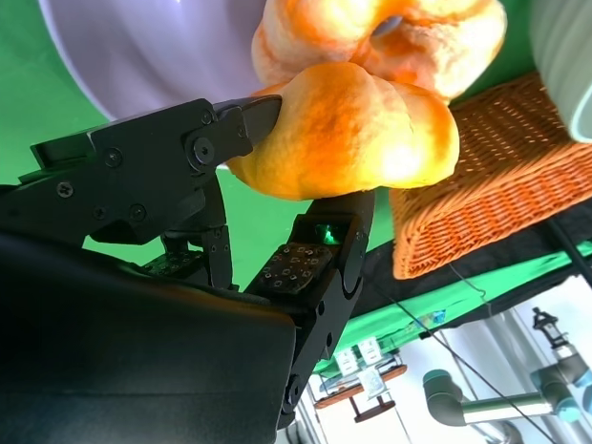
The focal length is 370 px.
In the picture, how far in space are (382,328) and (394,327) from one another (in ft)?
0.113

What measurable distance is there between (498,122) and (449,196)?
0.086 meters

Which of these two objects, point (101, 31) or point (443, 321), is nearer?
point (101, 31)

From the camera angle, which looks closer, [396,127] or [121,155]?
[121,155]

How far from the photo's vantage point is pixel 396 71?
135mm

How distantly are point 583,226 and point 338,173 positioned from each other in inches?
36.76

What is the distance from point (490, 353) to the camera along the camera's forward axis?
1704 millimetres

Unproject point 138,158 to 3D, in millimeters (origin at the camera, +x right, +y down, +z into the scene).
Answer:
(-40, -16, 95)

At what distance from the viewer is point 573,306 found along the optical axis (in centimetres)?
183.2

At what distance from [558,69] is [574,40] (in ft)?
0.063

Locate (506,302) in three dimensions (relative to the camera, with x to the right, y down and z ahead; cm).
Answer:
(68.2, 26.0, 118.3)

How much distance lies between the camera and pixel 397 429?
1.885 meters

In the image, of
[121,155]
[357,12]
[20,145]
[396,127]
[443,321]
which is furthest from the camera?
[443,321]

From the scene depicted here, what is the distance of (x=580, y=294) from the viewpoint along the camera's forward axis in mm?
1833

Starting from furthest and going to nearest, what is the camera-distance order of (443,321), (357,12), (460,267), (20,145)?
(443,321), (460,267), (20,145), (357,12)

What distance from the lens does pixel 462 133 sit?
290 mm

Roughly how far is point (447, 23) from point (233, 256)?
309 millimetres

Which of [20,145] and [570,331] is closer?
[20,145]

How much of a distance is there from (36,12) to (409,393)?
7.079 feet

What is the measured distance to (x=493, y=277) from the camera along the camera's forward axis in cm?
84.4

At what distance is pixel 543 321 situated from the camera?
4.438 ft

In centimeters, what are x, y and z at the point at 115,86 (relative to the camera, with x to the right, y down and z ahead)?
(-7.8, -5.9, 16.0)

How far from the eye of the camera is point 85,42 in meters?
0.141
